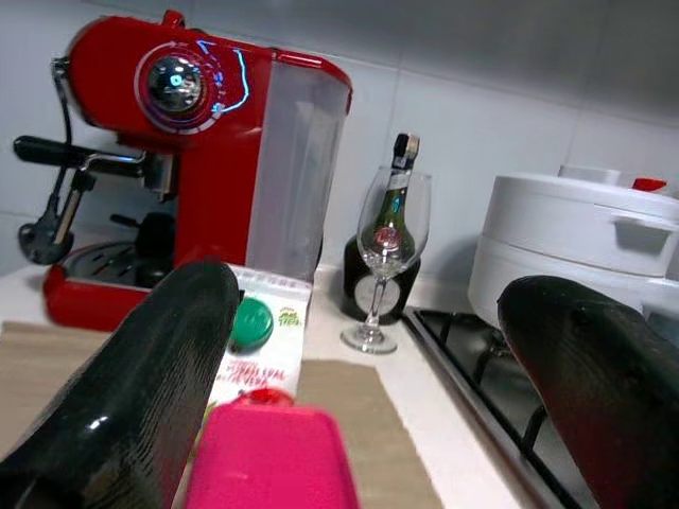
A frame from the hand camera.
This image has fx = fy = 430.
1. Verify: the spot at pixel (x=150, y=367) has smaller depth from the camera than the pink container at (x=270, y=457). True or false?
true
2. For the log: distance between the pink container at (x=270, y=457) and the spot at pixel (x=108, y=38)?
~34.5 centimetres
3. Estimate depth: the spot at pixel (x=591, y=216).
~40.6 centimetres
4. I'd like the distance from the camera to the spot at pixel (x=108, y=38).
~34.6 centimetres
